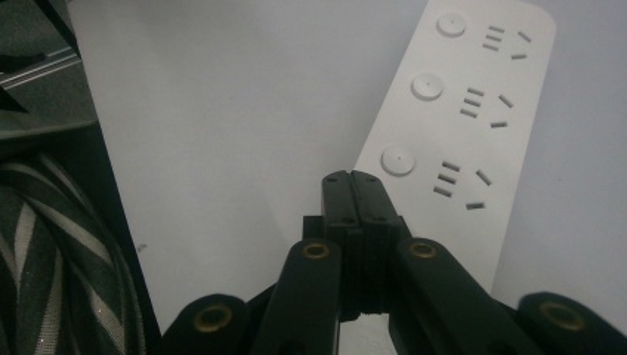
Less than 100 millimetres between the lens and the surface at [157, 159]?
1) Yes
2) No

2

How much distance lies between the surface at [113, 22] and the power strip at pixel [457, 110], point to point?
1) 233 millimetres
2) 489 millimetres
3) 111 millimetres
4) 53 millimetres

1

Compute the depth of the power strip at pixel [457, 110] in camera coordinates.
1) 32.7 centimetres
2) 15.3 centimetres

2

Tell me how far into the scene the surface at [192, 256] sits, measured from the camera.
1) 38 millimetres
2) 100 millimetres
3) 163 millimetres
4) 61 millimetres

3

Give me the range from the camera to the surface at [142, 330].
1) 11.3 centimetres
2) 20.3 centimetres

2

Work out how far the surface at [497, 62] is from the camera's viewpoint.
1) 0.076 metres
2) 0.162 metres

2

